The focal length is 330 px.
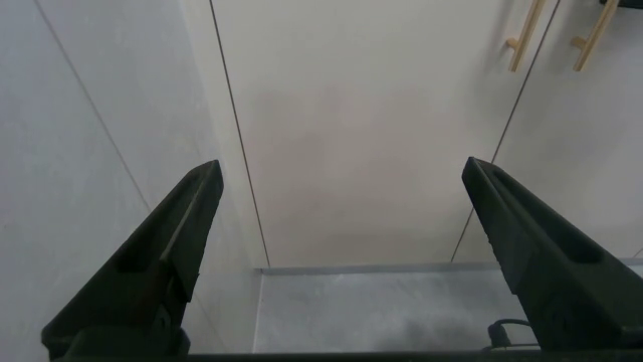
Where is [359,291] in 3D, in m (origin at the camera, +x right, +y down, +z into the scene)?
(0.089, 0.243, 0.754)

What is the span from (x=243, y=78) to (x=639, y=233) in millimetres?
837

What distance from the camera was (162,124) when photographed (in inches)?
11.64

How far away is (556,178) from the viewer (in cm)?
55.3

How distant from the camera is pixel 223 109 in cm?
42.2

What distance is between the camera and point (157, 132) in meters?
0.288

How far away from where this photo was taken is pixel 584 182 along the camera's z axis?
563mm

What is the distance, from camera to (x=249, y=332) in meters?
0.625

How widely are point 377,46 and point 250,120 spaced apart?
185mm

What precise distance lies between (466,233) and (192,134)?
0.542m

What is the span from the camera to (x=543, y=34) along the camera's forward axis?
0.387 metres

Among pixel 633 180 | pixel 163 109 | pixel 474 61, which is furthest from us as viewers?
pixel 633 180

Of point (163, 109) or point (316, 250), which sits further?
point (316, 250)

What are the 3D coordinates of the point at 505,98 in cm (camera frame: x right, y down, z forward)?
(25.3, -12.0, 44.3)

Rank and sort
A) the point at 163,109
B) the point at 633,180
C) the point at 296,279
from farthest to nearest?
the point at 296,279 → the point at 633,180 → the point at 163,109

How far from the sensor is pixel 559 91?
17.31 inches

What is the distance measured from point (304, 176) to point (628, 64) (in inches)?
17.96

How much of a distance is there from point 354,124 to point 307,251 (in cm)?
30.4

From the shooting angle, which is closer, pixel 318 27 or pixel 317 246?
pixel 318 27

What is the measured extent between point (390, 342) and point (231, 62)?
60.8 centimetres

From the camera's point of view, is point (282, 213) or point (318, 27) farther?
point (282, 213)

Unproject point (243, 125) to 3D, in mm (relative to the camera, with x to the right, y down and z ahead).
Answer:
(-103, -82, 441)

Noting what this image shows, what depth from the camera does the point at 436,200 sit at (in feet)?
1.888
